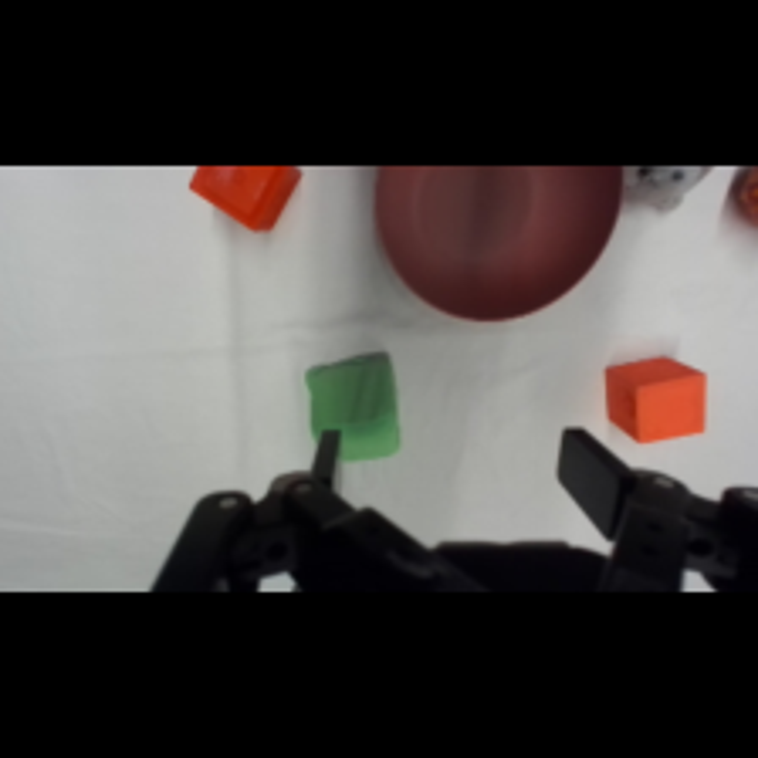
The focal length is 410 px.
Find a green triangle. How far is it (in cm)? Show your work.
Location: (353, 407)
Edges: (347, 360), (360, 457)
Size in pixels = sqrt((360 - 347)**2 + (457 - 360)**2) = 98 px
Real size ~ 9.2 cm
Distance from the camera = focal length * real size / size in pixels = 410 * 9.2 / 98 = 38.5 cm
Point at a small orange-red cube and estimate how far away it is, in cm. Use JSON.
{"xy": [654, 397], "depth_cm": 34.3}
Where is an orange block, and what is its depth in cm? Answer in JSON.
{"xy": [248, 191], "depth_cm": 29.7}
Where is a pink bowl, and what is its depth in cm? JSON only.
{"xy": [495, 238], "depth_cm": 34.9}
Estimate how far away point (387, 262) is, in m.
0.362
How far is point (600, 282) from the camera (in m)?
0.365
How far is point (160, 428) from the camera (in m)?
0.416
